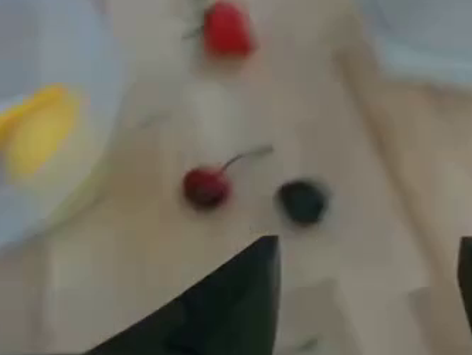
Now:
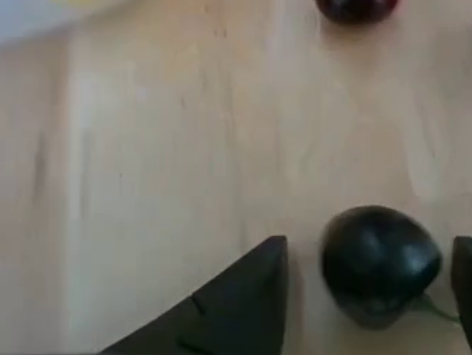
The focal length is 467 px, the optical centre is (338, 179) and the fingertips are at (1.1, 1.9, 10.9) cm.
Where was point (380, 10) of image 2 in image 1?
[220, 198]
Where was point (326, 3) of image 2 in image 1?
[191, 198]
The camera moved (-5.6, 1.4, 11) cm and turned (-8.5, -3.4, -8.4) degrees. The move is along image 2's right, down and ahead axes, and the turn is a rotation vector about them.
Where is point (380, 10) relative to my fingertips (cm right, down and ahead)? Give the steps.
Match in image 1: (220, 198)
Lens distortion: small
Without the rotation = (220, 198) rotated by (8.5, 3.4, 8.4) degrees = (252, 114)
Parallax in x = 252 - 380 = -128 px
Pixels from centre = 252 - 338 = -86 px
Depth = (focal length * move right - pixels from centre * move ahead) / parallax = (467 * (-5.6) - (-86) * 11) / (-128) = (-2615.2 - (-946)) / (-128) = -1669.2 / (-128) = 13.0 cm
Right of the camera = (x - centre x) * depth / focal length = (380 - 338) * 13.0 / 467 = 1.2 cm
Down from the camera = (y - centre y) * depth / focal length = (10 - 179) * 13.0 / 467 = -4.7 cm
From the fingertips = (right, down, depth) - fingertips = (1.2, -4.7, 13.0) - (1.1, 1.9, 10.9) = (0.1, -6.6, 2.1) cm
Would the fingertips close on that exact spot? no
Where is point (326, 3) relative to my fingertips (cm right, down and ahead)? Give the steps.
Match in image 1: (191, 198)
Lens distortion: small
Without the rotation = (191, 198) rotated by (8.5, 3.4, 8.4) degrees = (224, 109)
Parallax in y = 109 - 3 = 106 px
Pixels from centre = 109 - 179 = -70 px
Depth = (focal length * move down - pixels from centre * move ahead) / parallax = (467 * 1.4 - (-70) * 11) / 106 = (653.8 - (-770)) / 106 = 1423.8 / 106 = 13.4 cm
Right of the camera = (x - centre x) * depth / focal length = (326 - 338) * 13.4 / 467 = -0.3 cm
Down from the camera = (y - centre y) * depth / focal length = (3 - 179) * 13.4 / 467 = -5.1 cm
From the fingertips = (right, down, depth) - fingertips = (-0.3, -5.1, 13.4) - (1.1, 1.9, 10.9) = (-1.4, -7.0, 2.5) cm
Would the fingertips close on that exact spot? no
